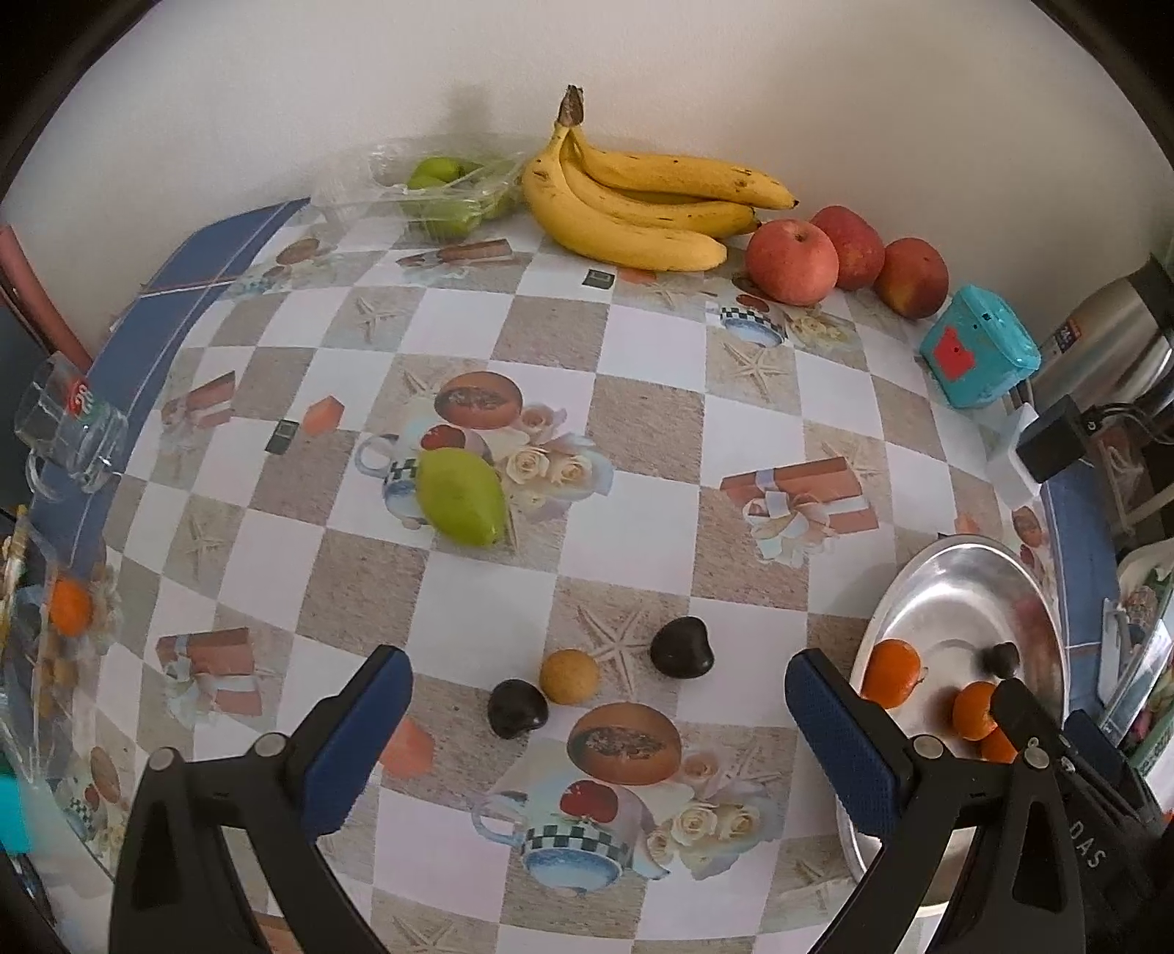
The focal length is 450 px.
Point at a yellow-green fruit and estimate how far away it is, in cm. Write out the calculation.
Location: (458, 488)
Opposite edges: (460, 449), (460, 543)
Size in the image = 543 - 449 = 94 px
Actual size ≈ 4.3 cm
Depth = focal length * actual size / size in the image = 450 * 4.3 / 94 = 20.6 cm
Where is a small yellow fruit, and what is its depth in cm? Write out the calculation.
Location: (569, 677)
Opposite edges: (540, 676), (599, 676)
Size in the image = 599 - 540 = 59 px
Actual size ≈ 2.5 cm
Depth = focal length * actual size / size in the image = 450 * 2.5 / 59 = 19.1 cm
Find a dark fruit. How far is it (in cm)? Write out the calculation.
Location: (679, 650)
Opposite edges: (650, 657), (708, 642)
Size in the image = sqrt((708 - 650)^2 + (657 - 642)^2) = 60 px
Actual size ≈ 2.6 cm
Depth = focal length * actual size / size in the image = 450 * 2.6 / 60 = 19.5 cm
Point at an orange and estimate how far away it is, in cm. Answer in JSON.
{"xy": [894, 664], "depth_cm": 17.7}
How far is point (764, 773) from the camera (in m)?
0.184
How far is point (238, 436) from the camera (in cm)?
23.4
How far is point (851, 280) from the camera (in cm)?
30.4
